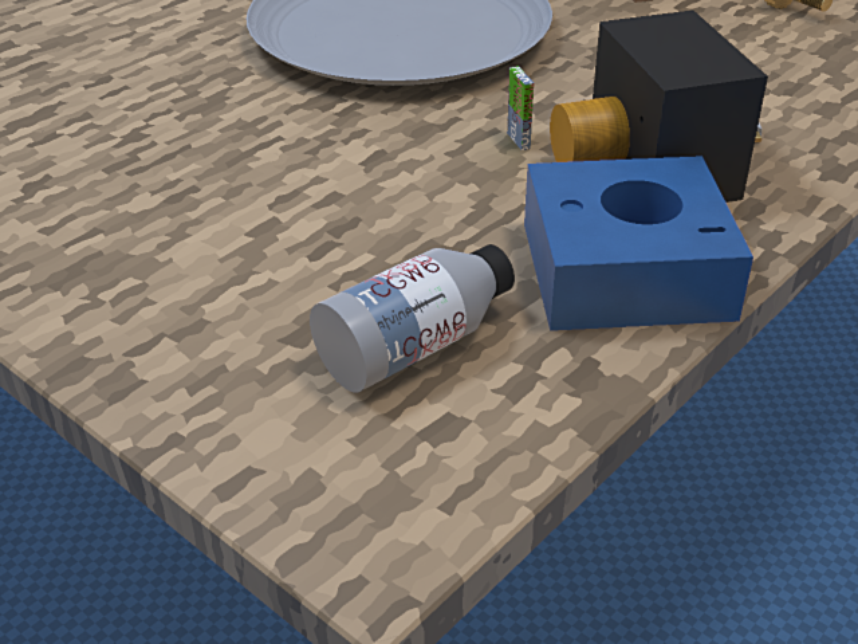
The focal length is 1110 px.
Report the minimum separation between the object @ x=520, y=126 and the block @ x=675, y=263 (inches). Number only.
4
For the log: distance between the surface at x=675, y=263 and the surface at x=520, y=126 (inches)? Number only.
9
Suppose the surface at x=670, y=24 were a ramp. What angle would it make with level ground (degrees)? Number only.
0
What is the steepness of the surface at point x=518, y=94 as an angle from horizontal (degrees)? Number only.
90
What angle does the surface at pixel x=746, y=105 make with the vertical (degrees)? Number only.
0
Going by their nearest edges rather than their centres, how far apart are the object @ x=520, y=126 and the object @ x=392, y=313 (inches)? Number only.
7
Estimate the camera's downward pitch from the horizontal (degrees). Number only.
39
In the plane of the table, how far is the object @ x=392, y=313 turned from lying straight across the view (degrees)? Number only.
39
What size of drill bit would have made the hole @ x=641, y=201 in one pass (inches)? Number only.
2
